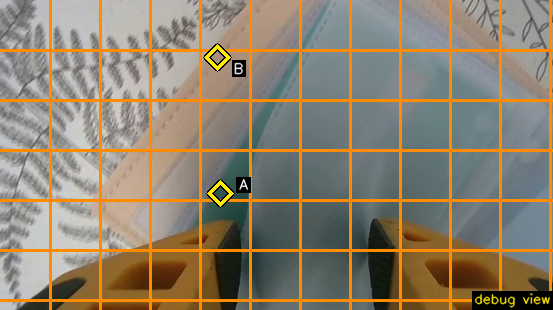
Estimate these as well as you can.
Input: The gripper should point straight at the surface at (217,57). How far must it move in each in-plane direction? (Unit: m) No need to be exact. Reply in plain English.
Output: Lining the jaws up with the surface at (217,57) requires a translation of 0.02 m left and 0.04 m up.
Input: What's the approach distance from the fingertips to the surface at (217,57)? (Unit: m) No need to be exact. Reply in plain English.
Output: The remaining forward travel before the fingers are even with the surface at (217,57) is 0.03 m.
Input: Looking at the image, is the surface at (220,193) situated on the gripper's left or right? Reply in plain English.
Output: Aligning the TCP with the surface at (220,193) requires a shift to the left.
